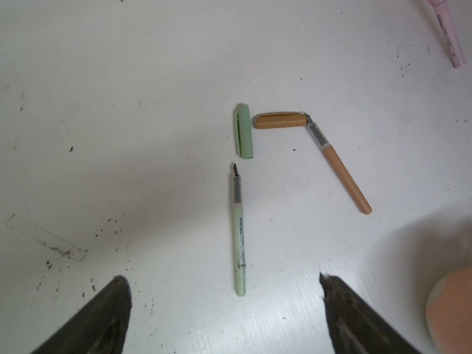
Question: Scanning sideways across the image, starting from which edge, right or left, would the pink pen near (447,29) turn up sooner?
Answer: right

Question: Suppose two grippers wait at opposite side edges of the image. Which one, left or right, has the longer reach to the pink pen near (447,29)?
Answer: left

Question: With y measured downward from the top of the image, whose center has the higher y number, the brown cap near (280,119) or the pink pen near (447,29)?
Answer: the brown cap

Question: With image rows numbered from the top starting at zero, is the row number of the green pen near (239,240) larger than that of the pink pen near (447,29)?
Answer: yes

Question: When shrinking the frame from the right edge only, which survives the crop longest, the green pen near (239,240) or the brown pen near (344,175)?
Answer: the green pen

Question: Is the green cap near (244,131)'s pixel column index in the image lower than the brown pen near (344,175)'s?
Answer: yes

